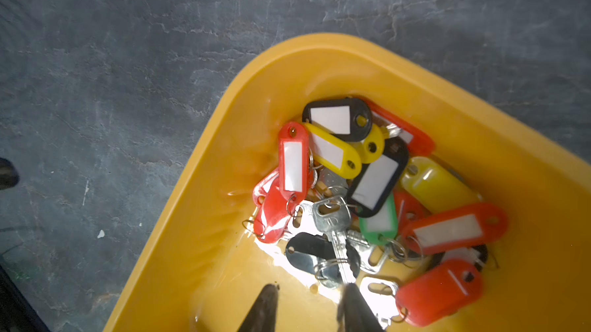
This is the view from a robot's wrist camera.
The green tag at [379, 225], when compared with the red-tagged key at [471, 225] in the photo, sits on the left.
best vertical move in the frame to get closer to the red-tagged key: up
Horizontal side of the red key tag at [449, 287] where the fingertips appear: left
